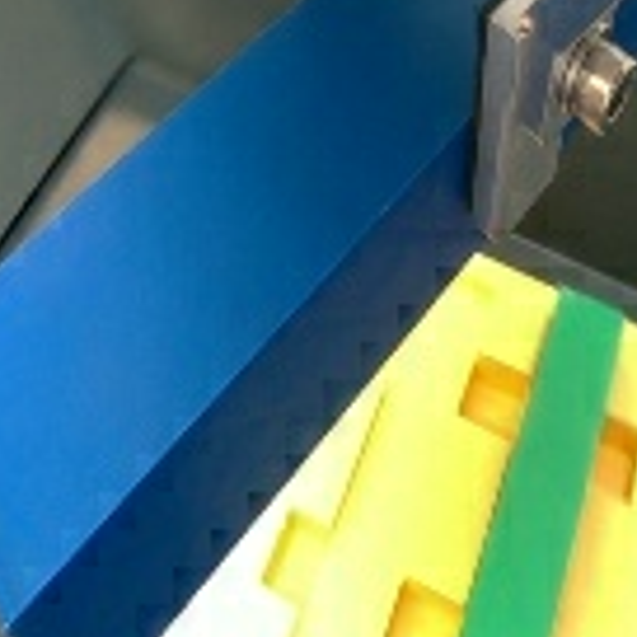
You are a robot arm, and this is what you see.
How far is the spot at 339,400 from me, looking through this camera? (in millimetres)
about 143 millimetres

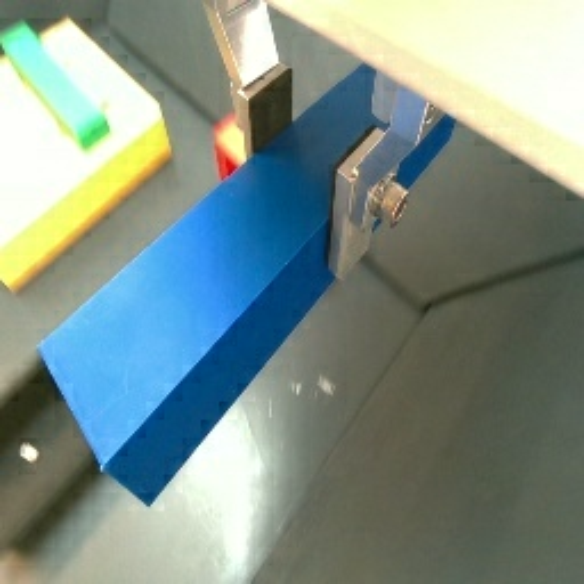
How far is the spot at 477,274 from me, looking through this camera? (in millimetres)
about 357 millimetres

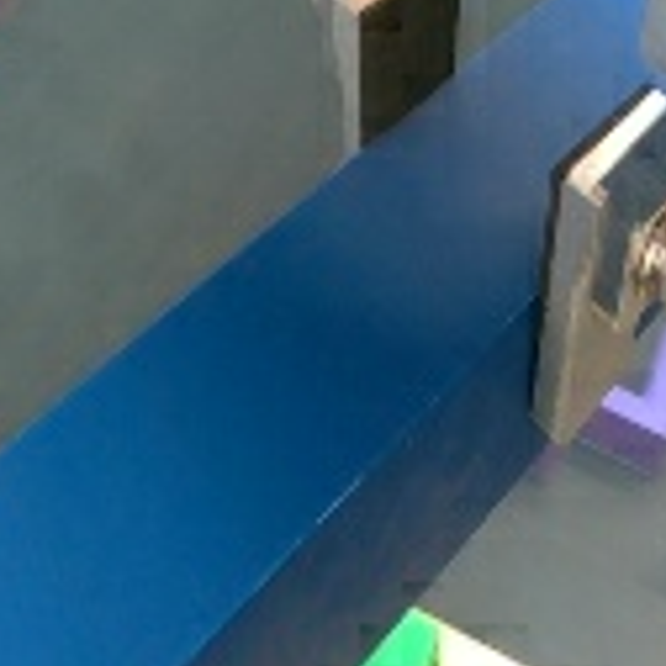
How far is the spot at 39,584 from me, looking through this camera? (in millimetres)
about 117 millimetres

